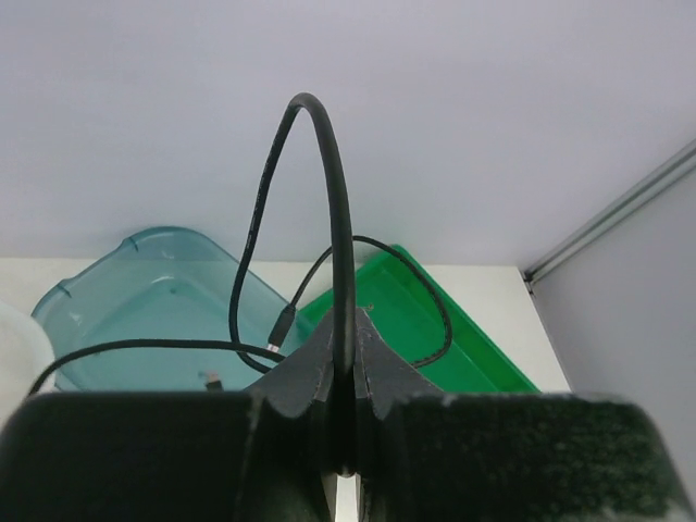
(1) From this vantage point, how far off is the point at (569, 36)?
Solution: 0.441 meters.
(2) What distance separates the point at (569, 36) from the point at (2, 348)?
Solution: 0.668 meters.
(3) The point at (2, 348) is how far from the camera?
Solution: 0.432 meters.
(4) Which one is less deep in the scene, the point at (603, 209) or the point at (212, 214)?
Solution: The point at (212, 214).
